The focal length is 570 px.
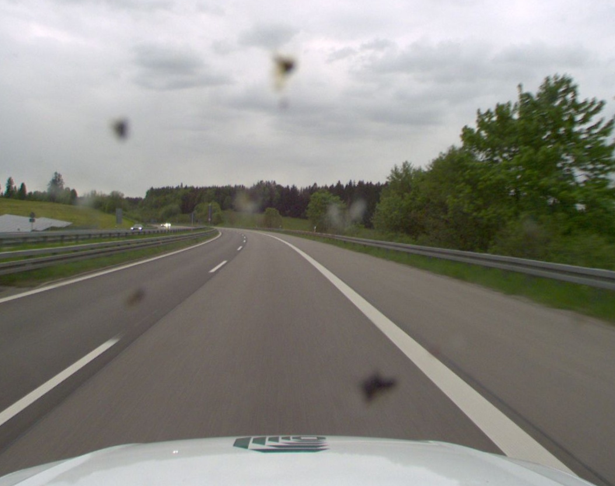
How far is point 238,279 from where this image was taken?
16648 mm

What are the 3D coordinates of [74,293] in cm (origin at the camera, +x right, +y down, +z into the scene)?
(-562, 120, 1327)

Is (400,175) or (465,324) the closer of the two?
(465,324)

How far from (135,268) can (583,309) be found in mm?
16602

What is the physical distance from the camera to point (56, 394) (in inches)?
204

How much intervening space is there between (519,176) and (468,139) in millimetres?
4106

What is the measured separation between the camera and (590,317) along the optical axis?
9534mm

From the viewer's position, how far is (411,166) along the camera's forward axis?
2232 inches

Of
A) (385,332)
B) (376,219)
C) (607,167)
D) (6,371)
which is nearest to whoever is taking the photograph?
(6,371)

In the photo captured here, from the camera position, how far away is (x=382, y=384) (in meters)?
5.48

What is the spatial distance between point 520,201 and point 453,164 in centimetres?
514

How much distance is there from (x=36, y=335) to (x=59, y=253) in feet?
40.0

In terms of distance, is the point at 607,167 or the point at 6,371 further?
the point at 607,167

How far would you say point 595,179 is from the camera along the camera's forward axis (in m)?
31.6

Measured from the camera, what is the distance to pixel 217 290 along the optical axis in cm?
1373

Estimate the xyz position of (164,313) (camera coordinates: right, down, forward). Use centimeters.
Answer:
(-254, 122, 984)

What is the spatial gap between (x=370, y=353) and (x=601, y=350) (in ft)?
9.00

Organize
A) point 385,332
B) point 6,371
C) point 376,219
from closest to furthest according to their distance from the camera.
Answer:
point 6,371
point 385,332
point 376,219

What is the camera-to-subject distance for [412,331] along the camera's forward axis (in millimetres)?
7937

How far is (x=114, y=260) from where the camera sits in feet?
74.6

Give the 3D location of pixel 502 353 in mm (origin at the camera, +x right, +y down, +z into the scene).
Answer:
(2238, 1263, 6812)

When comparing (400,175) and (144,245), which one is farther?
(400,175)

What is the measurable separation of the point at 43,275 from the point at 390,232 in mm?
35356
